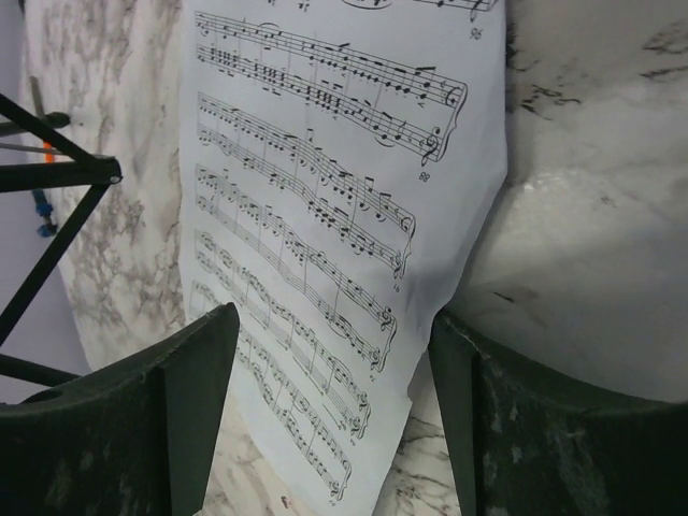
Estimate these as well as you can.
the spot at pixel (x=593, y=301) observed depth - 111 mm.
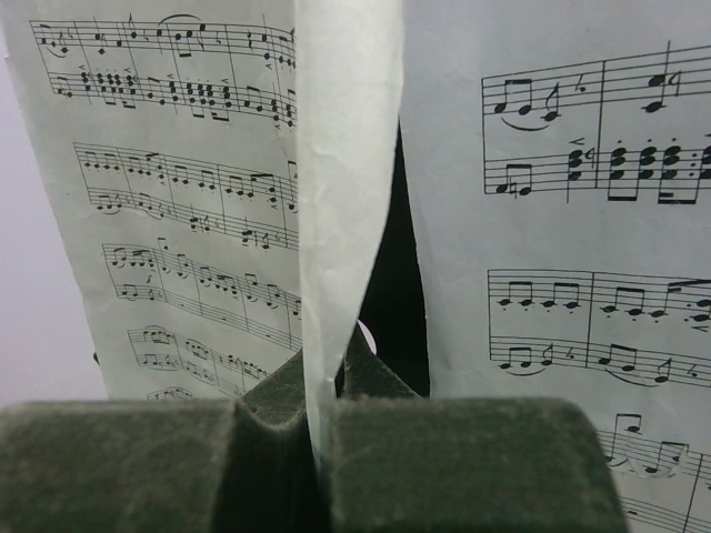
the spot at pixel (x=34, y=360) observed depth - 566 mm.
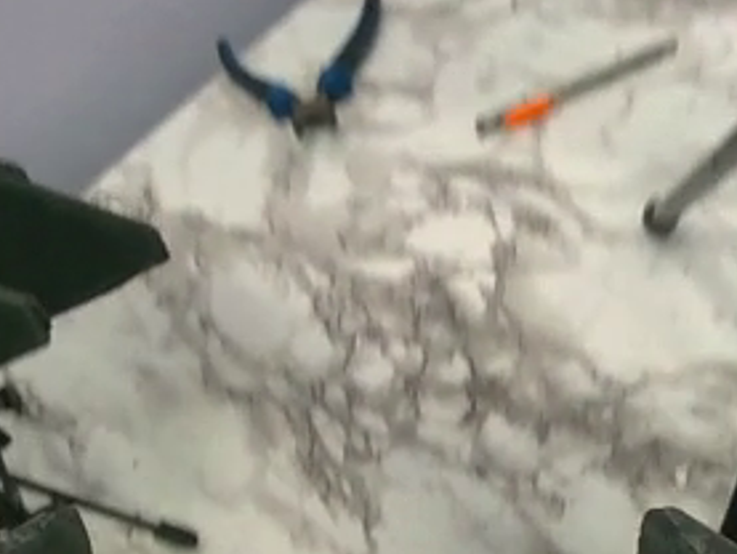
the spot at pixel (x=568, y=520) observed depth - 468 mm.
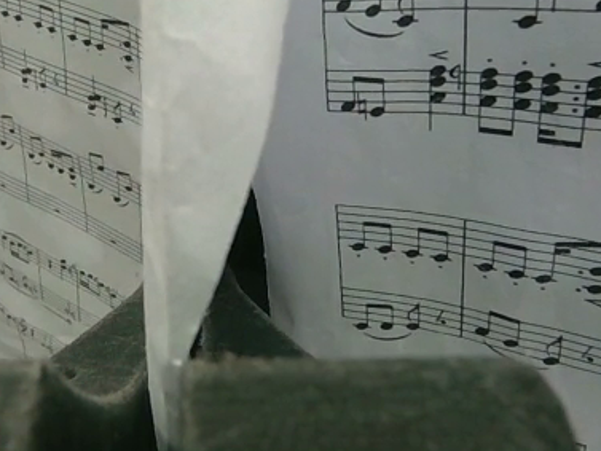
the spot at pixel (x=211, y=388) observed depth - 34 mm.
